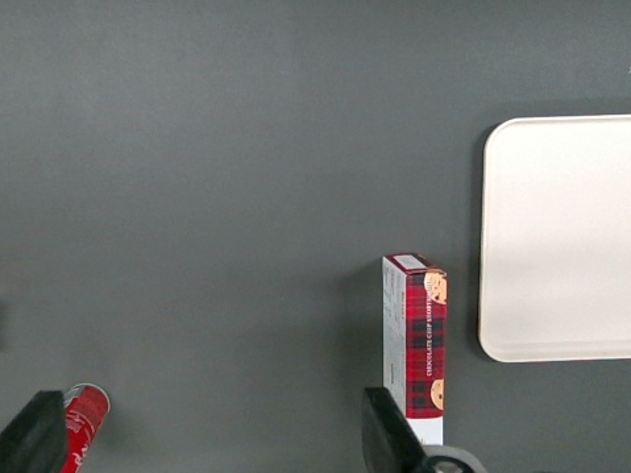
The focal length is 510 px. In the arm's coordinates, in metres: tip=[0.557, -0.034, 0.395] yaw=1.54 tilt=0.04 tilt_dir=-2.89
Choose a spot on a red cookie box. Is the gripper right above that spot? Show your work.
Red cookie box: at (415, 345)
Spot straight below the gripper: (238, 228)
Error right in the picture ≈ 0.167 m
Error up in the picture ≈ -0.102 m
Picture right, in the arm's axes = (cos(yaw), sin(yaw)) = (cos(1.54), sin(1.54)) = (0.031, 1.000)
Picture up, in the arm's axes = (-sin(yaw), cos(yaw)) = (-1.000, 0.031)
Move = error right × picture right + error up × picture up = 0.167 × (0.031, 1.000) + (-0.102) × (-1.000, 0.031) = (0.107, 0.164) m
New position = tip + move = (0.557, -0.034) + (0.107, 0.164) = (0.664, 0.130) m
Length of the move = √(0.107² + 0.164²) = 0.196 m
Lined up (within 0.02 m)? 0.196 ≥ 0.02, so no
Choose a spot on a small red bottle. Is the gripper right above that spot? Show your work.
Small red bottle: at (79, 424)
Spot straight below the gripper: (238, 228)
Error right in the picture ≈ -0.158 m
Error up in the picture ≈ -0.184 m
Picture right, in the arm's axes = (cos(yaw), sin(yaw)) = (cos(1.54), sin(1.54)) = (0.031, 1.000)
Picture up, in the arm's axes = (-sin(yaw), cos(yaw)) = (-1.000, 0.031)
Move = error right × picture right + error up × picture up = -0.158 × (0.031, 1.000) + (-0.184) × (-1.000, 0.031) = (0.179, -0.164) m
New position = tip + move = (0.557, -0.034) + (0.179, -0.164) = (0.736, -0.198) m
Length of the move = √(0.179² + (-0.164)²) = 0.243 m
Lined up (within 0.02 m)? 0.243 ≥ 0.02, so no
